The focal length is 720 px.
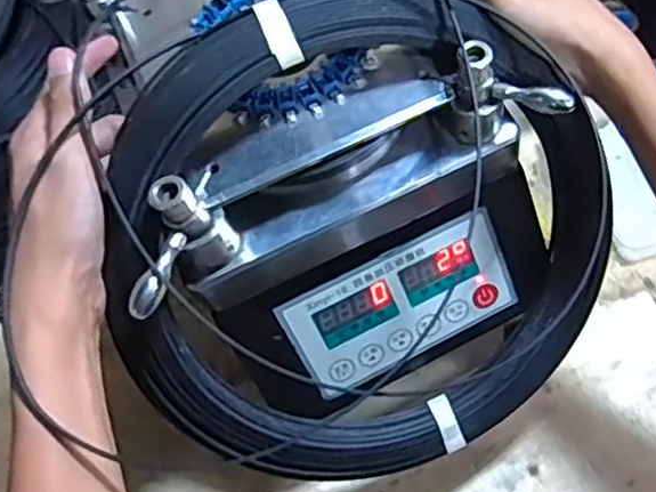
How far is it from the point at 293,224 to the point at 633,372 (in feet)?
1.098

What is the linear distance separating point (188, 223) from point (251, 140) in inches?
2.34

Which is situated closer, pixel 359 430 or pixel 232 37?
pixel 232 37

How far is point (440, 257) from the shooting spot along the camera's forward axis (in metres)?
0.487

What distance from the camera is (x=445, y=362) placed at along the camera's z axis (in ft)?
2.031

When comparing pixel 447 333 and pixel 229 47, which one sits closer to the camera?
pixel 229 47

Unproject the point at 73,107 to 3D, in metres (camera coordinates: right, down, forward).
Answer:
(-0.129, -0.073, 0.410)

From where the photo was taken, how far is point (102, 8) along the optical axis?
48.2 centimetres

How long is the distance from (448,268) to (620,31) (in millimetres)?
192

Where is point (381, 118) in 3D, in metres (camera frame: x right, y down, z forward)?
(0.032, -0.073, 0.411)

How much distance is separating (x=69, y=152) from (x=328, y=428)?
0.766ft

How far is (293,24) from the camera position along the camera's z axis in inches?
15.09

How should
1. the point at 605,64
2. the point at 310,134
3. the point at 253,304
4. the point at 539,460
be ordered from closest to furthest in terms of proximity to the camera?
the point at 605,64, the point at 310,134, the point at 253,304, the point at 539,460

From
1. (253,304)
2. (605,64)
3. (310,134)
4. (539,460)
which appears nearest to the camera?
(605,64)

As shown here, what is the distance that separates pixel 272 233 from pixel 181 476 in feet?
0.929

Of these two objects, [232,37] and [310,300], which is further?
[310,300]

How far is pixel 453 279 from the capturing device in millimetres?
489

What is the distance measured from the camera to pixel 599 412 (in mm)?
573

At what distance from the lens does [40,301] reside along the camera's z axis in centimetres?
38.1

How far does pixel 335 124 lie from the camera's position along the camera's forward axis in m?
0.416

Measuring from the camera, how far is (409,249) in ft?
1.559

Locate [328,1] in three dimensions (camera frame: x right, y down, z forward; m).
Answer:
(0.002, -0.129, 0.383)

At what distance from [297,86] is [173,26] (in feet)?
0.345
